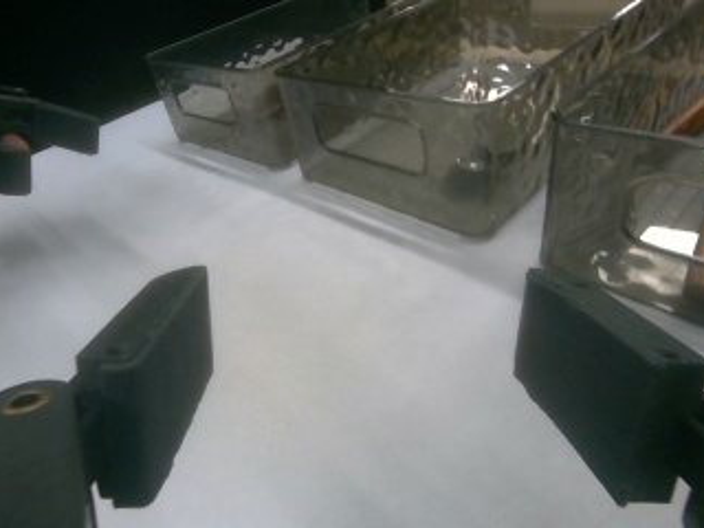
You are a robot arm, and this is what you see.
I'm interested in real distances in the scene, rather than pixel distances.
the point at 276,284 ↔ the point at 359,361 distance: 7 centimetres
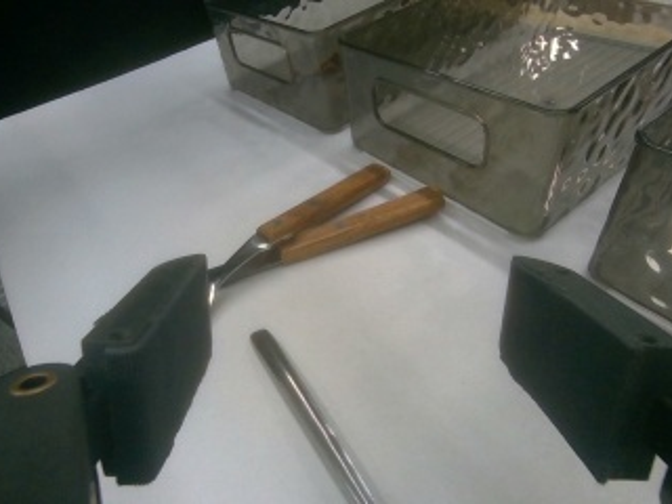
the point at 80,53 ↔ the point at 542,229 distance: 121 centimetres
